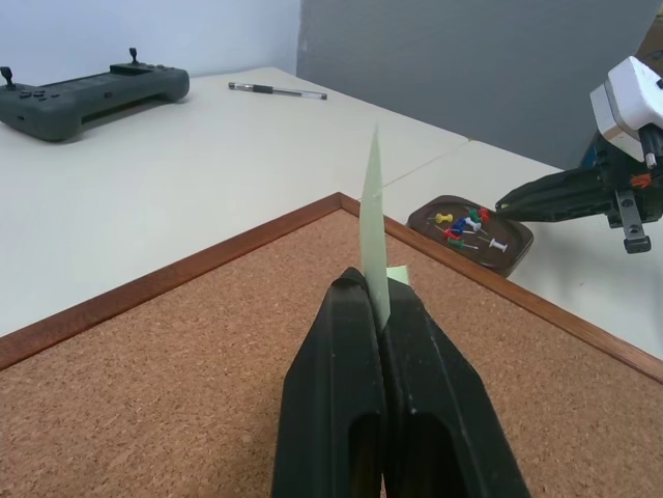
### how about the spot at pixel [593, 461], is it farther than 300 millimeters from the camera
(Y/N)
N

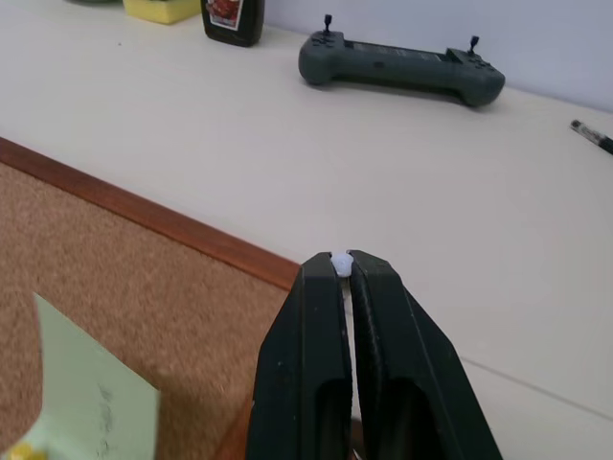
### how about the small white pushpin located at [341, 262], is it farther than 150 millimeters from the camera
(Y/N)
N

